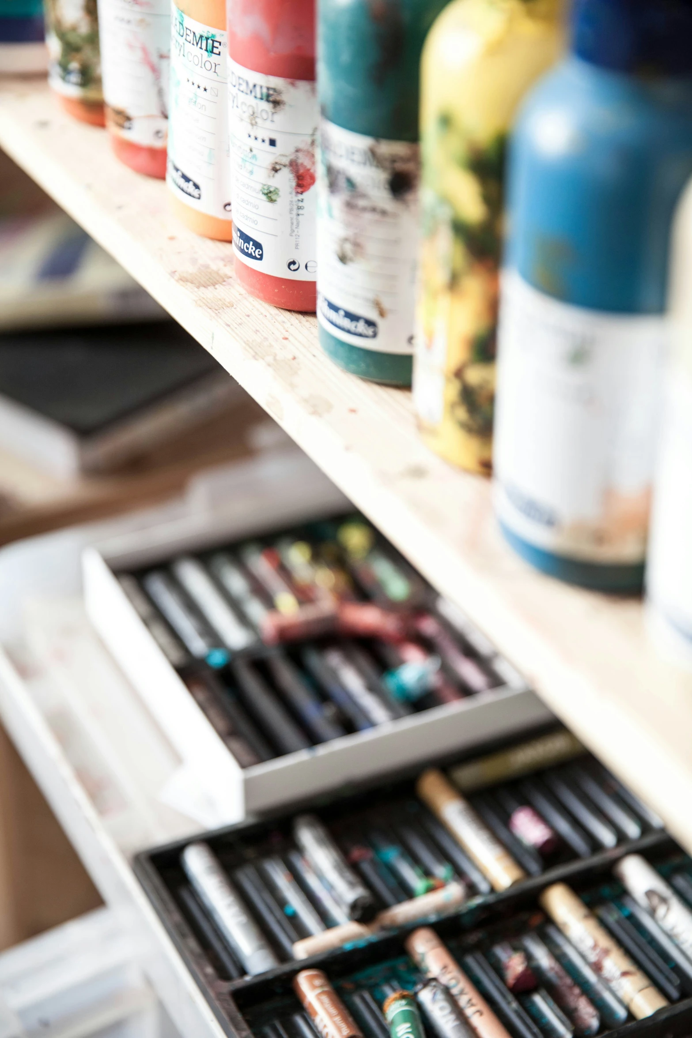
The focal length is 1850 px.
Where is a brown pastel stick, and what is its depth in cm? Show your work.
Pixel: (385, 921)
Endpoints: (294, 952), (466, 892)
Size in the image = √((466 - 294)² + (952 - 892)²) = 182 px
Real size ≈ 6.9 cm
Depth = focal length · real size / size in the image = 1850 · 6.9 / 182 = 70.1 cm
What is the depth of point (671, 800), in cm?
43.5
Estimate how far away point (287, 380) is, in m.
0.532
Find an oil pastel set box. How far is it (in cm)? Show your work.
Pixel: (295, 645)
Endpoints: (87, 579), (544, 721)
Size in the image = √((544 - 87)² + (721 - 579)²) = 479 px
Real size ≈ 21.3 cm
Depth = focal length · real size / size in the image = 1850 · 21.3 / 479 = 82.3 cm
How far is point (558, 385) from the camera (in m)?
0.441
